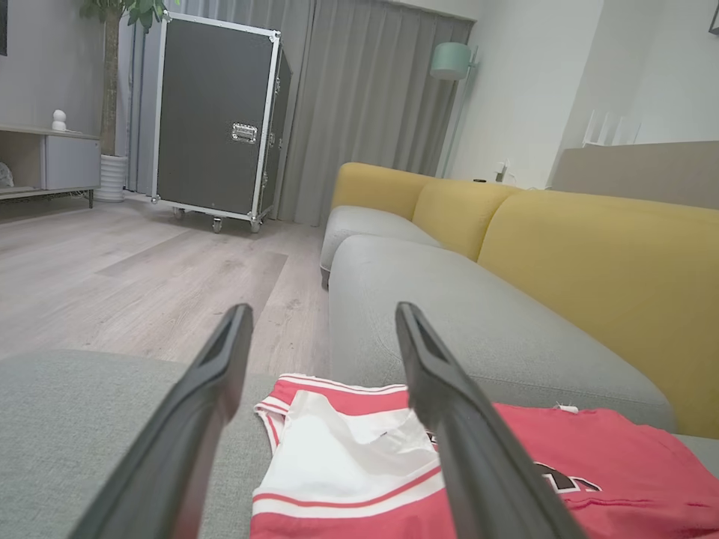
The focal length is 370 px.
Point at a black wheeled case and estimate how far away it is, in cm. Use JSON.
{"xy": [213, 111], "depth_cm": 231.7}
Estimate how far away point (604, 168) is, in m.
1.37
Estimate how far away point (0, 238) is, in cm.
166.6
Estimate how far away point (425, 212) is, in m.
2.47
